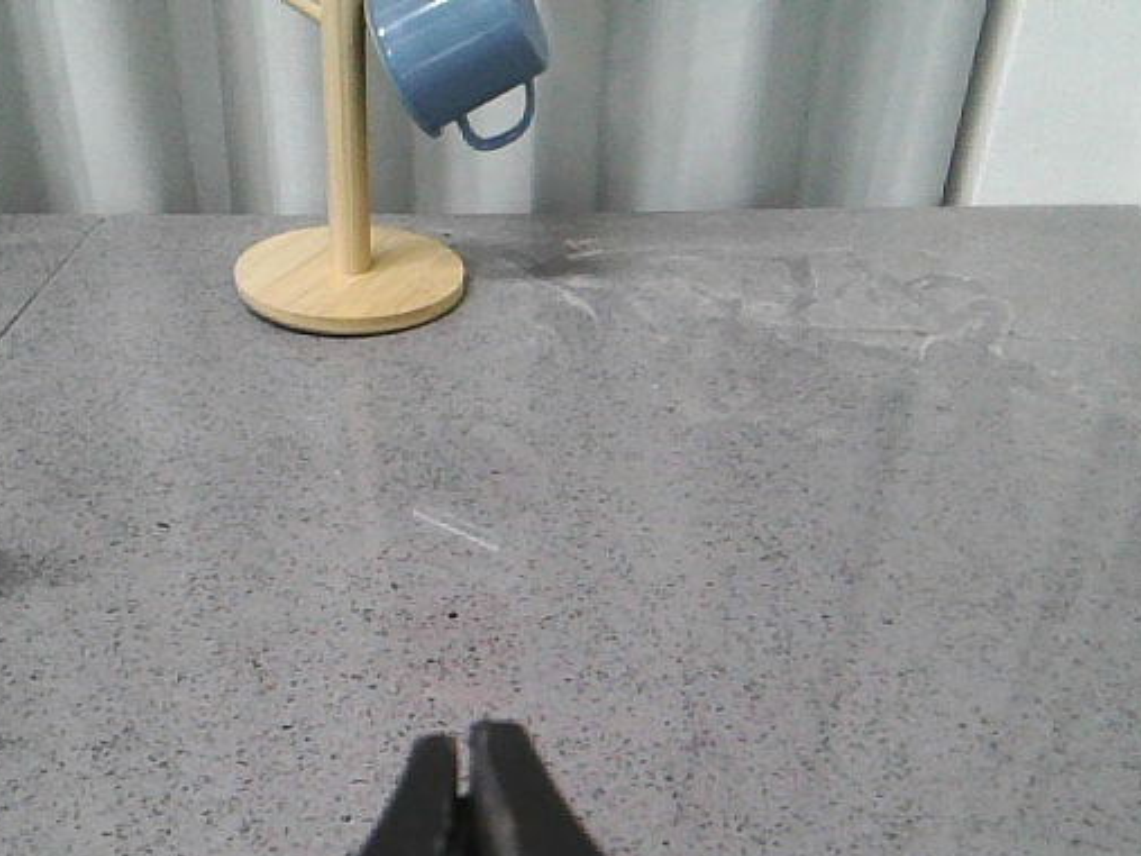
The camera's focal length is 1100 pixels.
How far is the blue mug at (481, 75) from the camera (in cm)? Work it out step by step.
Actual span ≈ 7.1 cm
Endpoints: (389, 75), (535, 75)
Apparent span = 535 - 389 = 146 px
Depth = focal length × actual span / apparent span = 1100 × 7.1 / 146 = 53.5 cm
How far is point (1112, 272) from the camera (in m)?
0.630
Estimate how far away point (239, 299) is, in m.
0.609
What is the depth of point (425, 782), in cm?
10.0
